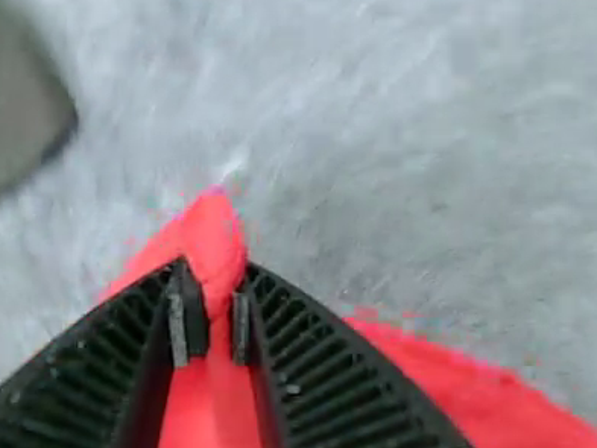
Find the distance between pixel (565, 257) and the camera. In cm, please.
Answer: Looks like 25.1 cm.
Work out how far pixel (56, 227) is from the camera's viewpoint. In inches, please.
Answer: The depth is 8.3 in.
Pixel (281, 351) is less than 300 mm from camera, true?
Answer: yes
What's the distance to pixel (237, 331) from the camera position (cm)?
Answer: Depth: 12.4 cm.
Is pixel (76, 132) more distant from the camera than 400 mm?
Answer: no
